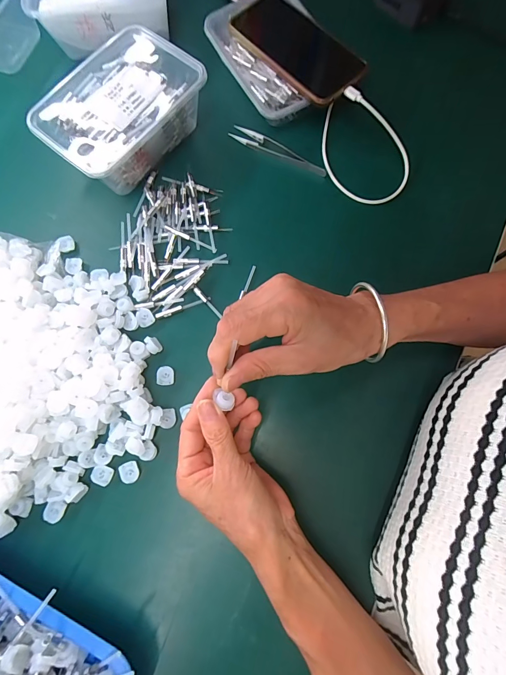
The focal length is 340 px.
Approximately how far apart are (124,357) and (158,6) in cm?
42.8

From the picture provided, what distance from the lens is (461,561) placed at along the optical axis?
0.650 ft

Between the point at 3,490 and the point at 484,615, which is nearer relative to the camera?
the point at 484,615

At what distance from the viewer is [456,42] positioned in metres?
0.440

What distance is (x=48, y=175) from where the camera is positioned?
1.336 feet

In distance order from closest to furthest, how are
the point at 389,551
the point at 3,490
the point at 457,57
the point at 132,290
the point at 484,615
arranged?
the point at 484,615 < the point at 389,551 < the point at 3,490 < the point at 132,290 < the point at 457,57

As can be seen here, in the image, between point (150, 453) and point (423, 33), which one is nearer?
point (150, 453)

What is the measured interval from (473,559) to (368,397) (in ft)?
0.521

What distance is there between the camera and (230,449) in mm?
251

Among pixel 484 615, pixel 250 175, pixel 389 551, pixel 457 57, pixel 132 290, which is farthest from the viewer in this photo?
pixel 457 57

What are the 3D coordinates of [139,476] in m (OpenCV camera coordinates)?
(-0.108, 0.132, 0.325)

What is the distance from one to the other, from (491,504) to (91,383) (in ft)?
1.034

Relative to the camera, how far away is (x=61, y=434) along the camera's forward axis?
0.310m

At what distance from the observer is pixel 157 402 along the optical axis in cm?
33.8

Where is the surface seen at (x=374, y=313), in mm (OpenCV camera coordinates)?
(89, -18, 249)

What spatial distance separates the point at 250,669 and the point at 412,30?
730mm

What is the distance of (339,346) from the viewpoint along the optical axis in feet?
0.749

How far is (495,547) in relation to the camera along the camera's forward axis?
0.616 ft

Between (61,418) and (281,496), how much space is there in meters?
0.213

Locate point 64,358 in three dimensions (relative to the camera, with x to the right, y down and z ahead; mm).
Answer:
(-177, 20, 321)

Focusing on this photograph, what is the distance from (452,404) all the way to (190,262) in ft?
0.916

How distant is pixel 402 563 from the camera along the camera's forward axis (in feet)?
0.754

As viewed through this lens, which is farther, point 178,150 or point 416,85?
point 416,85
